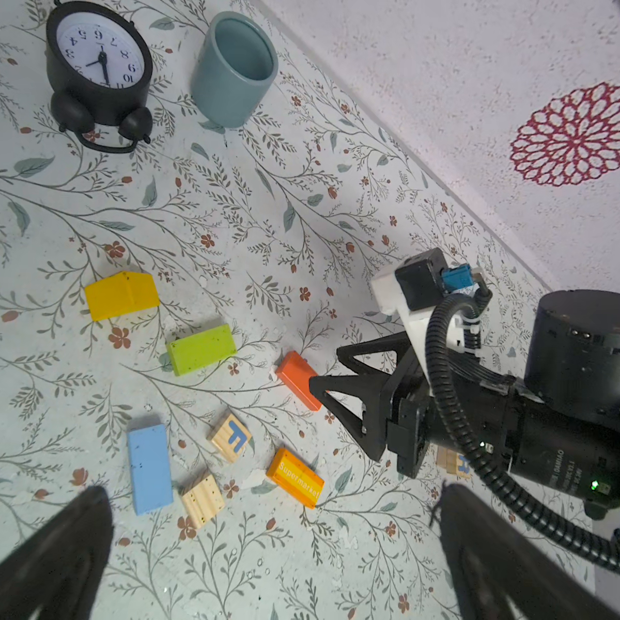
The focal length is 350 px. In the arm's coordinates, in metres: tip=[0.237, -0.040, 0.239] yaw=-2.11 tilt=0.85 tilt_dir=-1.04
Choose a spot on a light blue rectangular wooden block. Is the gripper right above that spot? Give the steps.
Light blue rectangular wooden block: pixel (149, 440)
Going straight down, the gripper lands at: (143, 439)
Error right in the picture ≈ 0.004 m
Error up in the picture ≈ -0.001 m
Picture right, in the arm's axes = (cos(yaw), sin(yaw)) = (cos(-2.11), sin(-2.11)) = (-0.513, -0.858)
Picture up, in the arm's axes = (-sin(yaw), cos(yaw)) = (0.858, -0.513)
Move = error right × picture right + error up × picture up = 0.004 × (-0.513, -0.858) + (-0.001) × (0.858, -0.513) = (-0.003, -0.003) m
New position = tip + move = (0.237, -0.040) + (-0.003, -0.003) = (0.234, -0.043) m
Distance to move = √((-0.003)² + (-0.003)²) = 0.004 m
Lined up (within 0.02 m)? 0.004 < 0.02, so yes
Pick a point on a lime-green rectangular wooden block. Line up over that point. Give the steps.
Lime-green rectangular wooden block: pixel (193, 352)
Going straight down, the gripper lands at: (143, 439)
Error right in the picture ≈ 0.037 m
Error up in the picture ≈ 0.069 m
Picture right, in the arm's axes = (cos(yaw), sin(yaw)) = (cos(-2.11), sin(-2.11)) = (-0.513, -0.858)
Picture up, in the arm's axes = (-sin(yaw), cos(yaw)) = (0.858, -0.513)
Move = error right × picture right + error up × picture up = 0.037 × (-0.513, -0.858) + 0.069 × (0.858, -0.513) = (0.040, -0.067) m
New position = tip + move = (0.237, -0.040) + (0.040, -0.067) = (0.277, -0.107) m
Distance to move = √(0.040² + (-0.067)²) = 0.078 m
Lined up already (within 0.02 m)? 0.078 ≥ 0.02, so no
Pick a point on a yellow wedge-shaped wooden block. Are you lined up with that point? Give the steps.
Yellow wedge-shaped wooden block: pixel (124, 293)
Going straight down, the gripper lands at: (143, 439)
Error right in the picture ≈ -0.026 m
Error up in the picture ≈ 0.109 m
Picture right, in the arm's axes = (cos(yaw), sin(yaw)) = (cos(-2.11), sin(-2.11)) = (-0.513, -0.858)
Picture up, in the arm's axes = (-sin(yaw), cos(yaw)) = (0.858, -0.513)
Move = error right × picture right + error up × picture up = -0.026 × (-0.513, -0.858) + 0.109 × (0.858, -0.513) = (0.107, -0.034) m
New position = tip + move = (0.237, -0.040) + (0.107, -0.034) = (0.344, -0.074) m
Distance to move = √(0.107² + (-0.034)²) = 0.112 m
Lined up (within 0.02 m)? 0.112 ≥ 0.02, so no
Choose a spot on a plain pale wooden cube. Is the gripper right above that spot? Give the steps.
Plain pale wooden cube: pixel (203, 502)
Going straight down, the gripper lands at: (143, 439)
Error right in the picture ≈ 0.053 m
Error up in the picture ≈ -0.051 m
Picture right, in the arm's axes = (cos(yaw), sin(yaw)) = (cos(-2.11), sin(-2.11)) = (-0.513, -0.858)
Picture up, in the arm's axes = (-sin(yaw), cos(yaw)) = (0.858, -0.513)
Move = error right × picture right + error up × picture up = 0.053 × (-0.513, -0.858) + (-0.051) × (0.858, -0.513) = (-0.071, -0.019) m
New position = tip + move = (0.237, -0.040) + (-0.071, -0.019) = (0.166, -0.059) m
Distance to move = √((-0.071)² + (-0.019)²) = 0.073 m
Lined up (within 0.02 m)? 0.073 ≥ 0.02, so no
